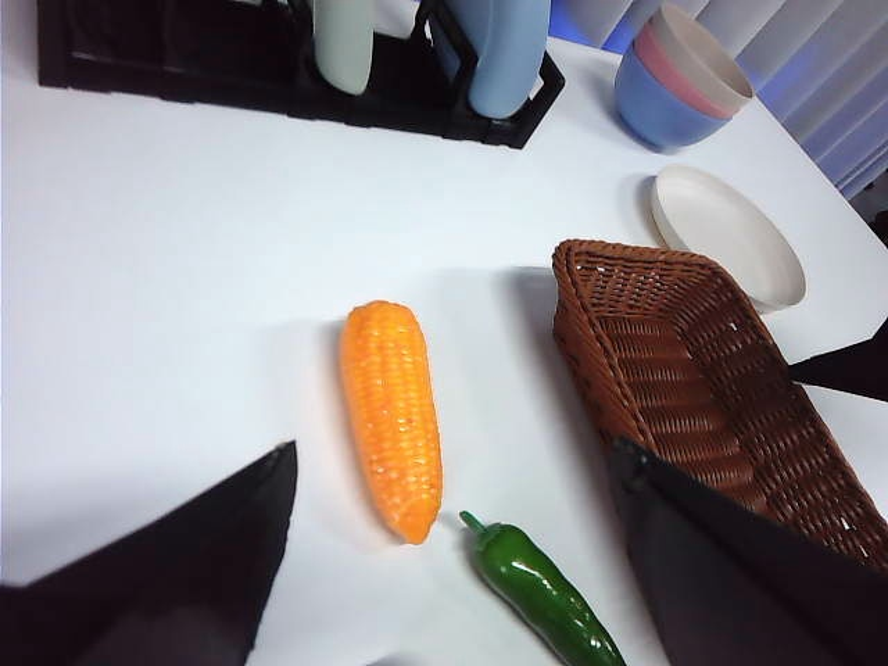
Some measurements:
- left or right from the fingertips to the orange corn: left
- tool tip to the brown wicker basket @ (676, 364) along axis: 342 millimetres
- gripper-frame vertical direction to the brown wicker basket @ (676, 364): down
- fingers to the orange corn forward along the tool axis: 188 millimetres
